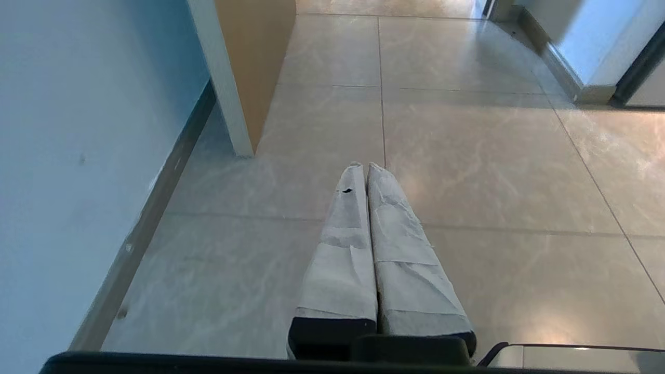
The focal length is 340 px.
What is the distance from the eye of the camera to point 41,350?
577 mm

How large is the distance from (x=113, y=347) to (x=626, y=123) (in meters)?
1.645

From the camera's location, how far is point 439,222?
89.8cm

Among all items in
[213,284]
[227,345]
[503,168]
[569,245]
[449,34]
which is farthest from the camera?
[449,34]

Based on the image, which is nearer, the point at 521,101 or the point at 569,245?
the point at 569,245

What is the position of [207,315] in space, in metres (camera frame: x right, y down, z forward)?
(-0.272, 0.270, 0.742)

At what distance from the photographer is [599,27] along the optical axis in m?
1.133

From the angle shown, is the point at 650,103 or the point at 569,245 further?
the point at 650,103

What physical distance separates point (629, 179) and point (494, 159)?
1.276ft

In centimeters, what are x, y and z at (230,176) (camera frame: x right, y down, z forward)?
(-29.9, -4.6, 100.2)

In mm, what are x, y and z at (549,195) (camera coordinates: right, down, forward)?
(625, 7, 957)

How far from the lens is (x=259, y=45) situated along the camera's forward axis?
104.2 centimetres

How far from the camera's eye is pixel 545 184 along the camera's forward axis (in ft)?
3.232

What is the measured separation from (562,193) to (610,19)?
0.629m

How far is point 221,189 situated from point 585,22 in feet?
4.563

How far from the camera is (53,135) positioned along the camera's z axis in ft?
1.889

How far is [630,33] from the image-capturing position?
104.3 centimetres

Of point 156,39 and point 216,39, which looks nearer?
point 216,39

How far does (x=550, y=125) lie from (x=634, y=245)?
1.554 ft

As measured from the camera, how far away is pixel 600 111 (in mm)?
1202

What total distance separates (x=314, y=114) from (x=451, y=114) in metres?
0.484

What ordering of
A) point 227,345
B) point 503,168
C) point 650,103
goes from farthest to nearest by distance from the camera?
point 650,103 > point 503,168 > point 227,345

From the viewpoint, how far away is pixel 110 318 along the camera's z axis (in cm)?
72.4
